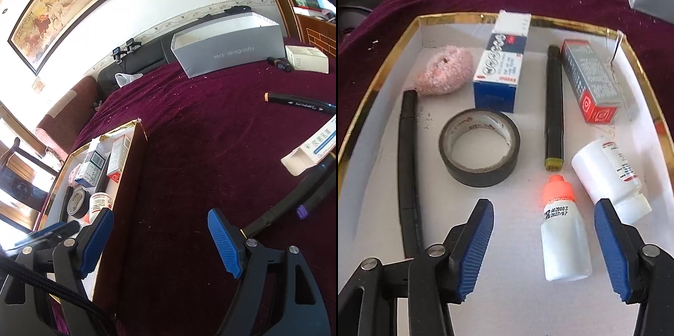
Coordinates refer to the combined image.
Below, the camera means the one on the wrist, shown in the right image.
Guess how far the orange cap at (559, 190) is from the lens.
[a] 5.7 inches
[b] 3.0 inches
a
the black tube at (410, 170) vs the grey-red box at (591, 79), which is further away
[a] the black tube
[b] the grey-red box
b
What's the distance from my viewpoint to the white pill bottle at (612, 177)?
[a] 5.3 inches
[b] 8.4 inches
a
Which sits in front relative to the camera, the spot at pixel (668, 93) or the blue-white box at (501, 65)?
[a] the spot at pixel (668, 93)
[b] the blue-white box at (501, 65)
b
How far from the camera would you say the spot at pixel (655, 33) is?
[a] 11.3 inches
[b] 7.7 inches
a
Farther one, the spot at pixel (497, 320) or the pink puff at (443, 70)?
[a] the pink puff at (443, 70)
[b] the spot at pixel (497, 320)
a
